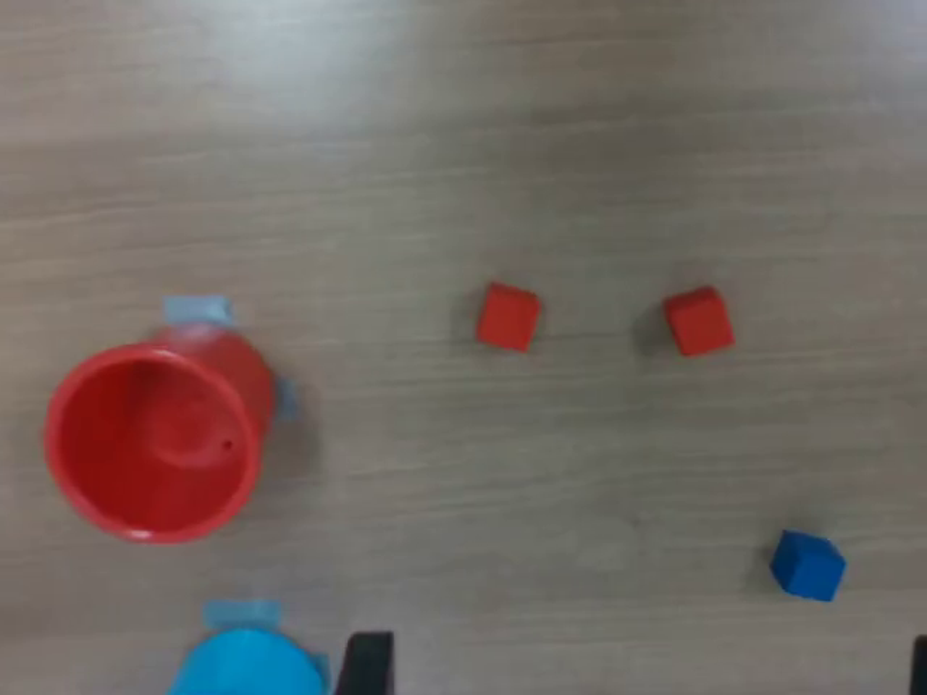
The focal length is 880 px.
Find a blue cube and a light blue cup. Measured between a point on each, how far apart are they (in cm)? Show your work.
Blue cube: at (808, 565), depth ≈ 46.4 cm
Light blue cup: at (242, 659), depth ≈ 47.5 cm
Offset in the image plane ≈ 30.1 cm
Depth offset = 47.5 − 46.4 = 1.1 cm
Distance = √(offset in the image plane² + depth offset²) = √(30.1² + 1.1²) = 30.1 cm
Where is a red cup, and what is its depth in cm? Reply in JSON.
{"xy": [160, 423], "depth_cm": 46.6}
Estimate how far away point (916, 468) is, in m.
0.475
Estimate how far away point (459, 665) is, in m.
0.514
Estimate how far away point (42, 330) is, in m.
0.461
